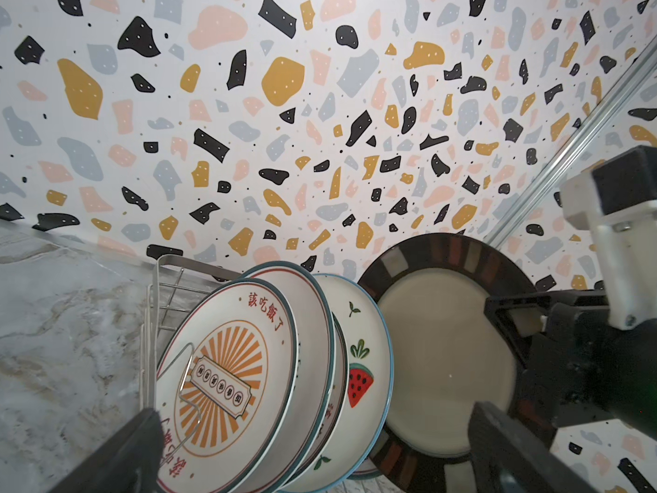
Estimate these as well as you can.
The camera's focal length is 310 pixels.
the plate seen at (356, 312) offset from the fingertips along pointing direction - 211mm
lateral gap from the fingertips to the plate seen at (356, 312) - right: 48mm
